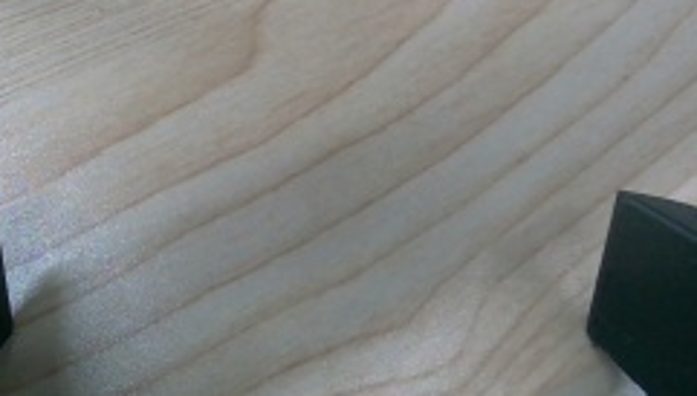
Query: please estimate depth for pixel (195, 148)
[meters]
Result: The depth of pixel (195, 148) is 0.147m.
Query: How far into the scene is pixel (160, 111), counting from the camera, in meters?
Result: Looking through the camera, pixel (160, 111) is about 0.149m away.
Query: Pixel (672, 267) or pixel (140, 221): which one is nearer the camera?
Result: Between pixel (672, 267) and pixel (140, 221), the one that comes first in depth is pixel (672, 267).
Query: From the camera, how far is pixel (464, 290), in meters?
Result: The z-distance from the camera to pixel (464, 290) is 0.144m.
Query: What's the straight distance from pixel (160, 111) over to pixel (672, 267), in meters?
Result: Measured point to point, pixel (160, 111) and pixel (672, 267) are 0.110m apart.
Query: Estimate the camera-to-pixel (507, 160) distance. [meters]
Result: Relative to the camera, pixel (507, 160) sits at a depth of 0.160m.
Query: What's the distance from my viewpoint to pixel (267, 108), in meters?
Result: Pixel (267, 108) is at a depth of 0.154m.
